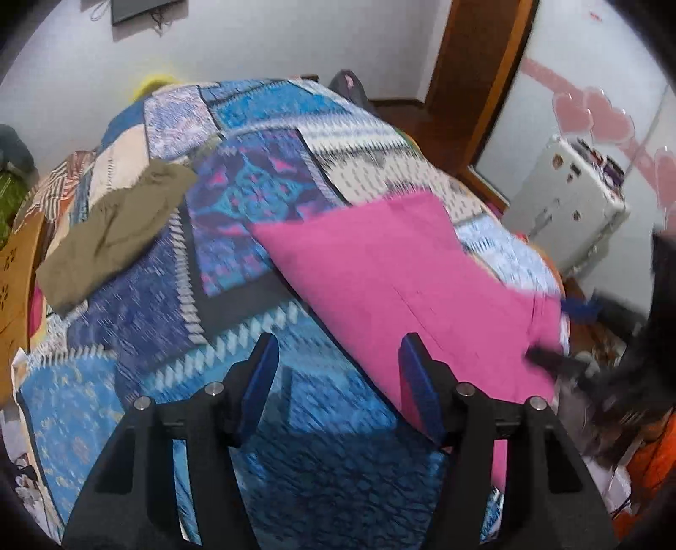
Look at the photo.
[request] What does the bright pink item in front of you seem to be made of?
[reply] Fabric
[request] What's the camera depth reading for the spot near (405, 287)? A rough figure will do. Say it as you would aloud.
[reply] one hundred sixty-two millimetres
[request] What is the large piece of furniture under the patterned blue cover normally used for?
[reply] It is a bed, normally used for sleeping or resting.
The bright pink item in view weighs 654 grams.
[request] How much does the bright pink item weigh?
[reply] The bright pink item weighs 654 grams.
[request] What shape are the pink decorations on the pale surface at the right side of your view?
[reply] Heart-shaped
